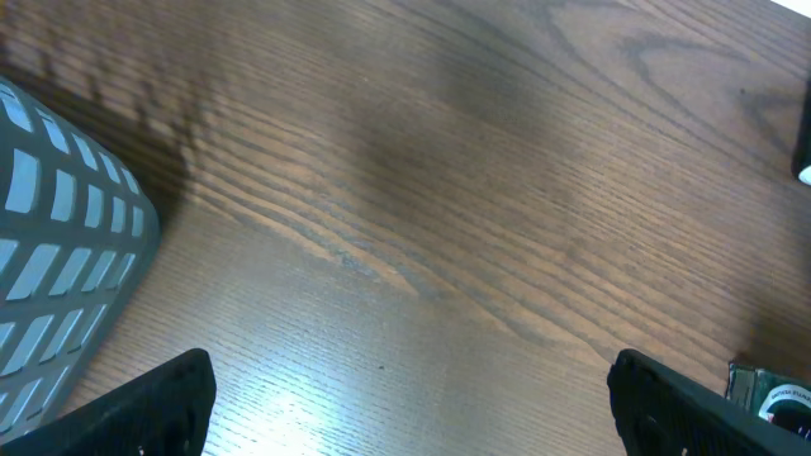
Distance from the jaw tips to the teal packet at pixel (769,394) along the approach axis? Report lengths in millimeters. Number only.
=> 130
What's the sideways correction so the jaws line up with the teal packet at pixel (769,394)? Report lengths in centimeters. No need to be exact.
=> 25 right
